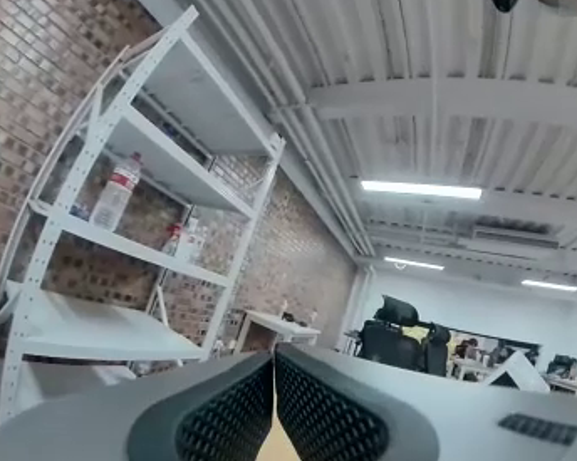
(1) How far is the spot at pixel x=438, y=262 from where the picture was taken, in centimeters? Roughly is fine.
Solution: That's 460 cm.
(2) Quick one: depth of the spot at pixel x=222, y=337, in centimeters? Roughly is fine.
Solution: Maybe 219 cm.
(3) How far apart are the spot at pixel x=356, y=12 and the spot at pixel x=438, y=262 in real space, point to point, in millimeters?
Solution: Just about 4549 mm.
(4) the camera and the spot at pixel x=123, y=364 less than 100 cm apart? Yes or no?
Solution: no
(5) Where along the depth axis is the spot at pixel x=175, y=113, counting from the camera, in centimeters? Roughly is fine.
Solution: Roughly 135 cm from the viewpoint.
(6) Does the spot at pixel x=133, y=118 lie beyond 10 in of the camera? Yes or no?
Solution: yes
